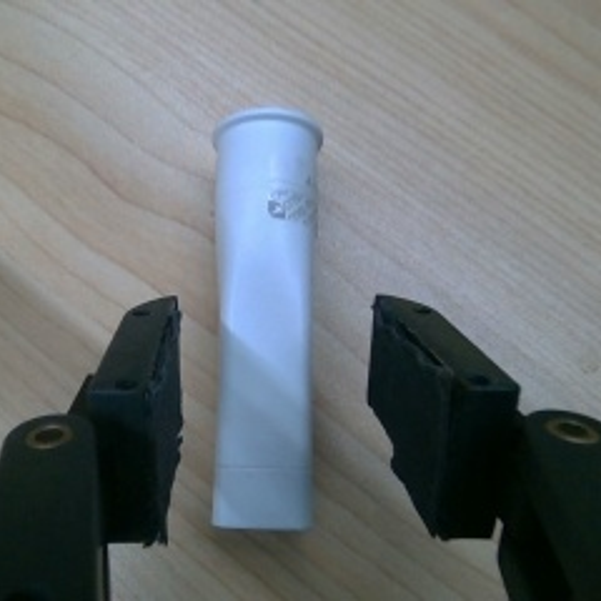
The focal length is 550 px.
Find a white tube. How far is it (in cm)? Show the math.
Location: (269, 138)
Edge pixels: (267, 108), (267, 527)
Size in the image = 527 - 108 = 419 px
Physical size ≈ 8.7 cm
Depth = focal length * physical size / size in the image = 550 * 8.7 / 419 = 11.4 cm
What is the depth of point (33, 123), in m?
0.15
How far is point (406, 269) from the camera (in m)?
0.14
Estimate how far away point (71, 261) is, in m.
0.14
